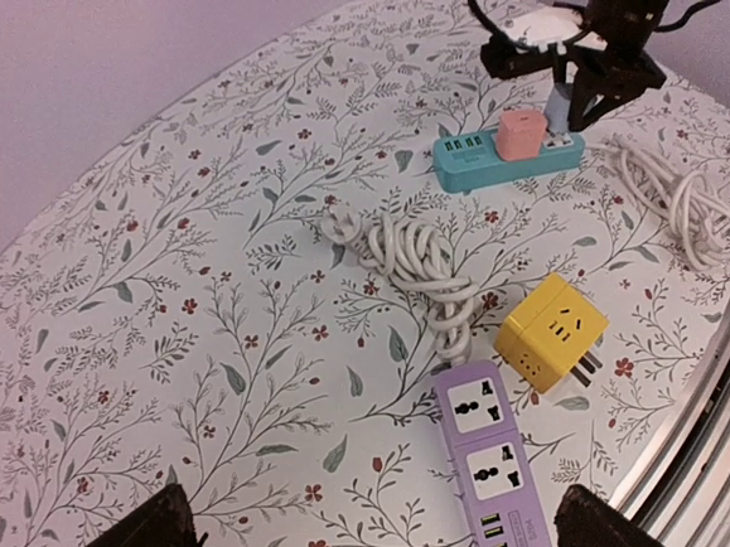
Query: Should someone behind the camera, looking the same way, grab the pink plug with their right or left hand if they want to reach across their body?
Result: Left.
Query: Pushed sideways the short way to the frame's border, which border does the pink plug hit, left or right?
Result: Right.
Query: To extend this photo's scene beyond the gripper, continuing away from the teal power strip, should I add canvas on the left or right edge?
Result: Left.
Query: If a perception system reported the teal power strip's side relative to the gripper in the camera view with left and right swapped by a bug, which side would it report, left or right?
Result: Left.
